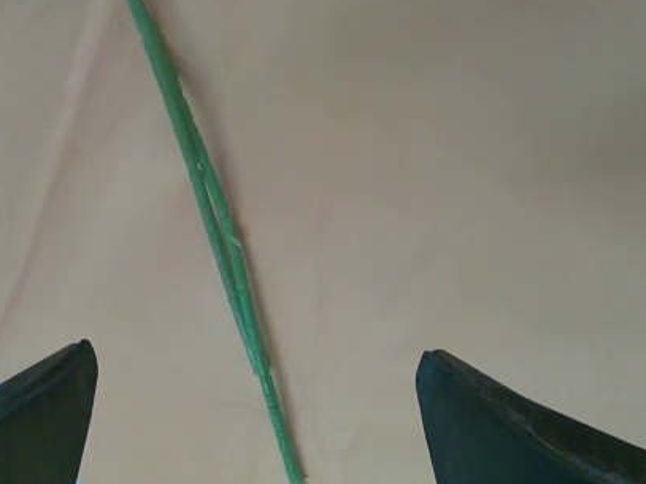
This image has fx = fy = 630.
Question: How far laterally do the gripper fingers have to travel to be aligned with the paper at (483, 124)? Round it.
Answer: Just about 3 in right.

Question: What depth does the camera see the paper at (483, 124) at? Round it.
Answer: 8 in.

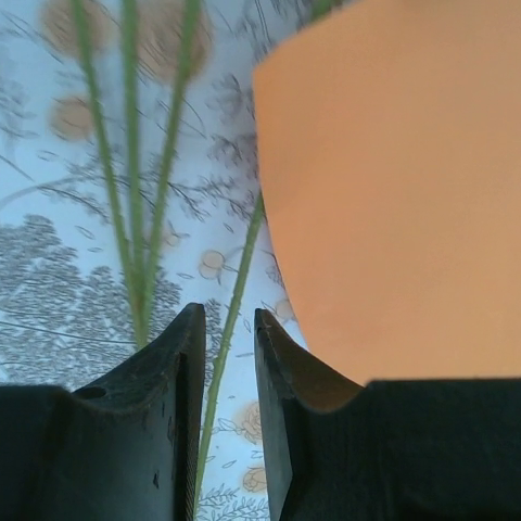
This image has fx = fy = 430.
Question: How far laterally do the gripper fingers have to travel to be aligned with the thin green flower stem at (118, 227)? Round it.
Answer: Just about 2 in left.

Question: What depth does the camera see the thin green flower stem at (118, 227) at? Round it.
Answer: 8 in.

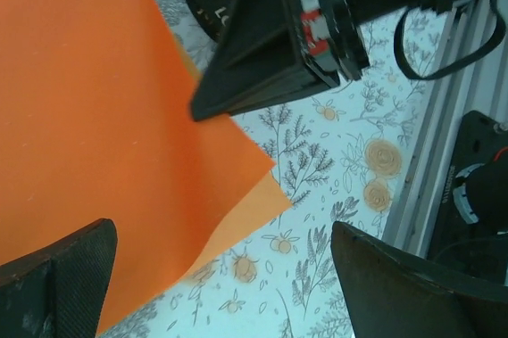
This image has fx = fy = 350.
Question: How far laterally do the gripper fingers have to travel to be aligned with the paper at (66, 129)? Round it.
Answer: Just about 5 in left.

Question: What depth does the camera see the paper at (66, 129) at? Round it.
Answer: 11 in.

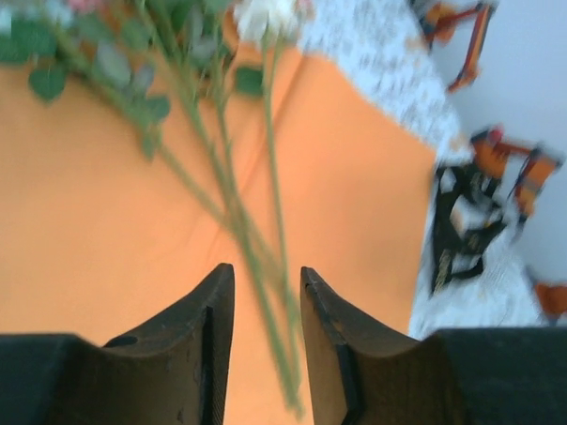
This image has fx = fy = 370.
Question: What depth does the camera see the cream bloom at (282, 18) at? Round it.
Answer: 18 in.

